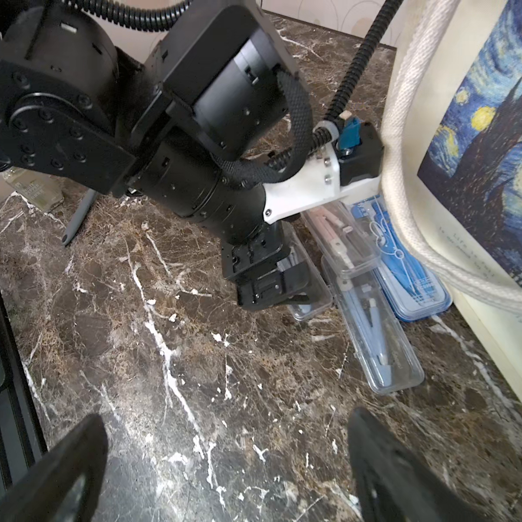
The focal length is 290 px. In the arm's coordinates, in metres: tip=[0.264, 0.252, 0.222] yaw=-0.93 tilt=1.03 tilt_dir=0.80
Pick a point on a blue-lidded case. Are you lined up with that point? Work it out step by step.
Blue-lidded case: at (419, 298)
Where the gripper would land, going straight down: (282, 441)
Error right in the picture ≈ 0.142 m
Error up in the picture ≈ 0.111 m
Picture right, in the arm's axes = (cos(yaw), sin(yaw)) = (cos(-0.93), sin(-0.93)) = (0.598, -0.802)
Picture up, in the arm's axes = (-sin(yaw), cos(yaw)) = (0.802, 0.598)
Move = error right * picture right + error up * picture up = 0.142 * (0.598, -0.802) + 0.111 * (0.802, 0.598) = (0.174, -0.048) m
New position = tip + move = (0.264, 0.252) + (0.174, -0.048) = (0.438, 0.204) m
Length of the move = sqrt(0.174^2 + (-0.048)^2) = 0.180 m
Lined up (within 0.02 m)? 0.180 >= 0.02, so no
